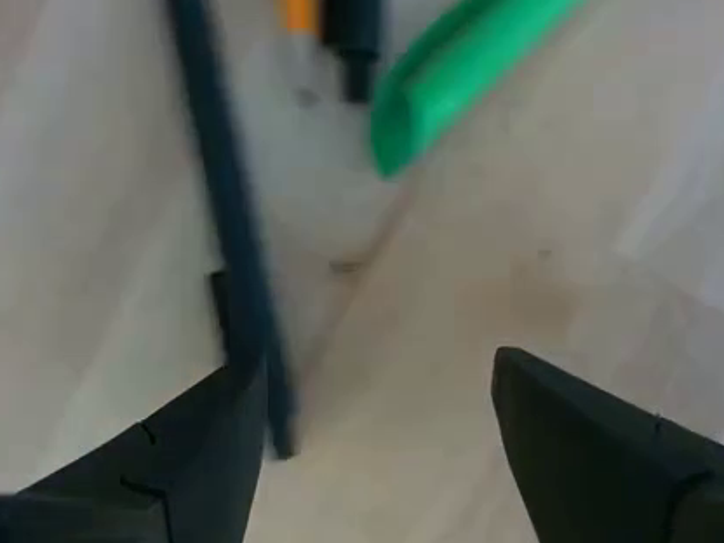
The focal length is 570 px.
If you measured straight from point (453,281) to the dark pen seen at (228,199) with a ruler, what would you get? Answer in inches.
Best guess: 2.0 in.
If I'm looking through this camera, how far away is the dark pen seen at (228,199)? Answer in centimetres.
It's about 11.9 cm away.
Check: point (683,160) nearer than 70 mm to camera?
No.
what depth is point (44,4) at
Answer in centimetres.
It's about 12.1 cm away.
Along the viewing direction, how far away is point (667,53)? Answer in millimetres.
I'd estimate 123 mm.
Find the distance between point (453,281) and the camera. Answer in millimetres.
Depth: 125 mm.
